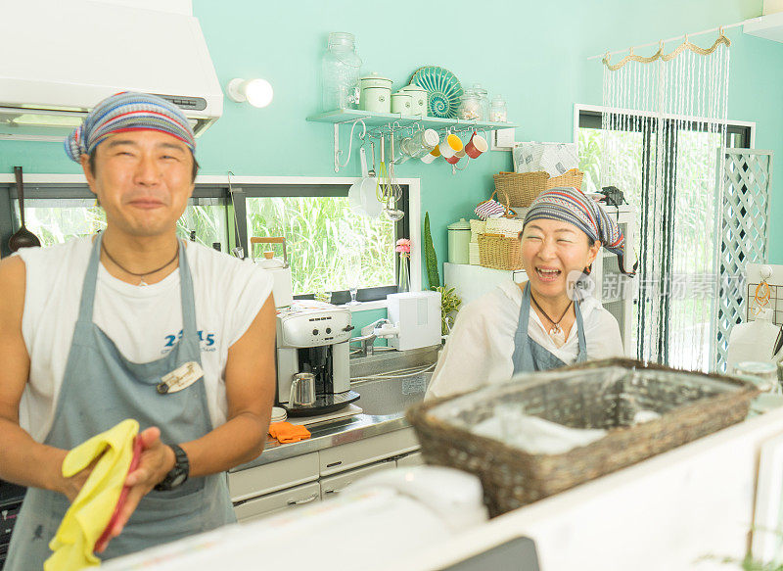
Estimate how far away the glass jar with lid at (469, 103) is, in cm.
320.7
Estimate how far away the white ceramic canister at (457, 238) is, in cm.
338.9
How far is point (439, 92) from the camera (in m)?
3.271
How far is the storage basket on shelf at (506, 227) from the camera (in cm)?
311.1
